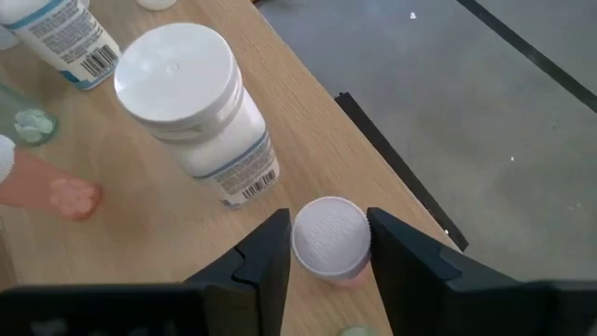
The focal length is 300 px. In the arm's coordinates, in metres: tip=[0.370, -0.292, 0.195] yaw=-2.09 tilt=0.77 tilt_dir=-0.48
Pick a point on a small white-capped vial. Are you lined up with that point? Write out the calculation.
Small white-capped vial: at (330, 237)
Spot straight below the gripper: (333, 219)
Offset right in the image ≈ -0.002 m
Offset up in the image ≈ -0.009 m
Image right, in the arm's axes = (cos(yaw), sin(yaw)) = (cos(-2.09), sin(-2.09)) = (-0.496, -0.868)
Image up, in the arm's axes = (-sin(yaw), cos(yaw)) = (0.868, -0.496)
Move = offset right × image right + offset up × image up = -0.002 × (-0.496, -0.868) + (-0.009) × (0.868, -0.496) = (-0.007, 0.006) m
New position = tip + move = (0.370, -0.292) + (-0.007, 0.006) = (0.363, -0.286) m
Distance to move = √((-0.007)² + 0.006²) = 0.009 m
Lined up (within 0.02 m)? 0.009 < 0.02, so yes
